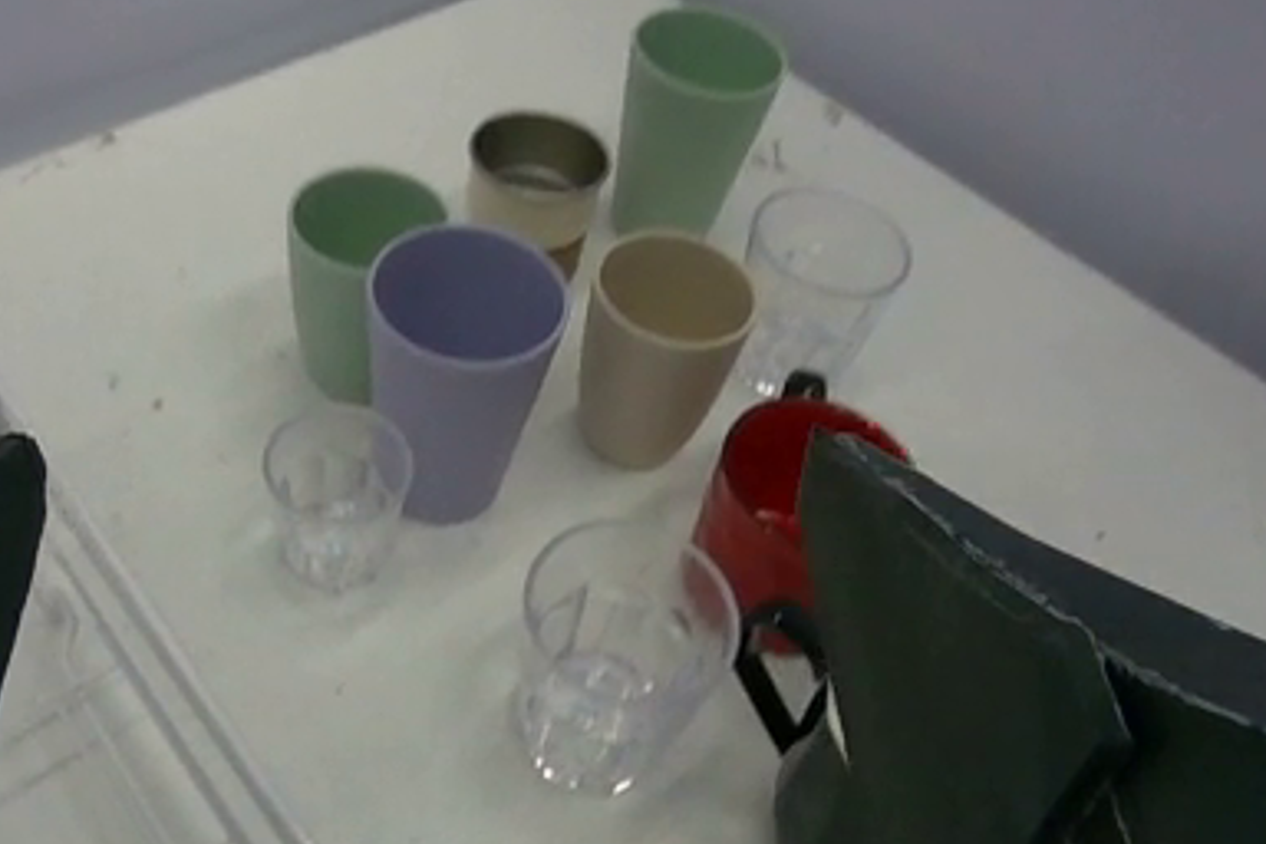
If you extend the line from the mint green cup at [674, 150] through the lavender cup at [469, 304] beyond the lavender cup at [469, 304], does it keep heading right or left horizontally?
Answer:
Left.
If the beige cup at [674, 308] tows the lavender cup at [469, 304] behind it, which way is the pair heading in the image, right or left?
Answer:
Right.
